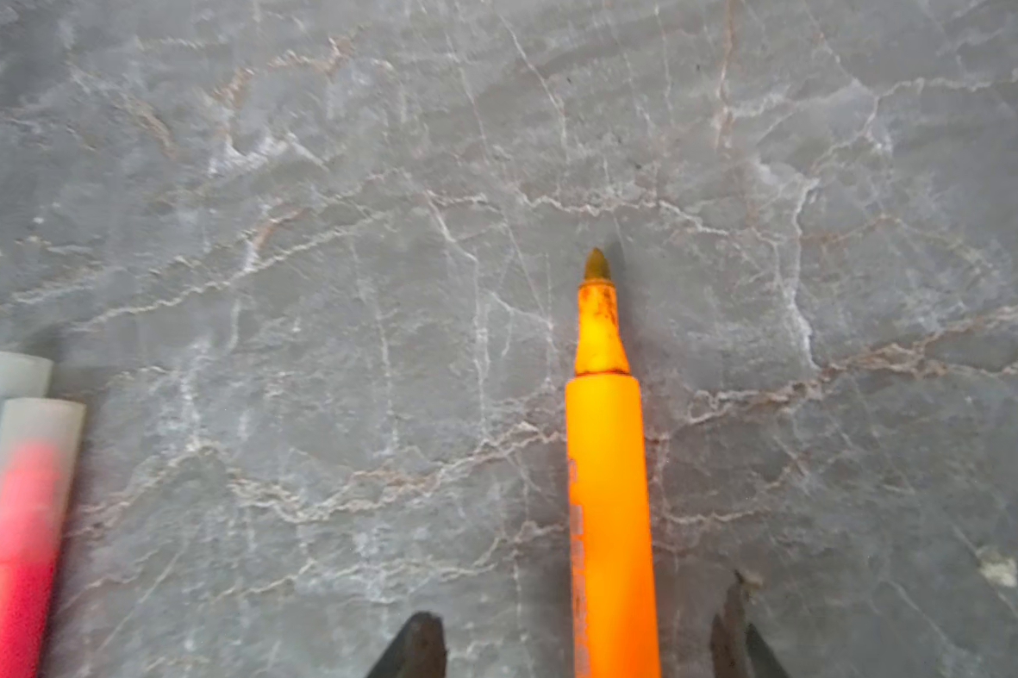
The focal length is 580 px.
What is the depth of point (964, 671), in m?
0.102
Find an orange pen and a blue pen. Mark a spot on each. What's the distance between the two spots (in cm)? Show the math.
Orange pen: pixel (615, 605), depth ≈ 10.3 cm
Blue pen: pixel (6, 375), depth ≈ 15.2 cm
Offset in the image plane ≈ 15.9 cm
Depth offset = 15.2 - 10.3 = 4.9 cm
Distance = √(offset in the image plane² + depth offset²) = √(15.9² + 4.9²) = 16.6 cm
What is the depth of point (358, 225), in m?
0.151
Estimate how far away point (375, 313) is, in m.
0.144
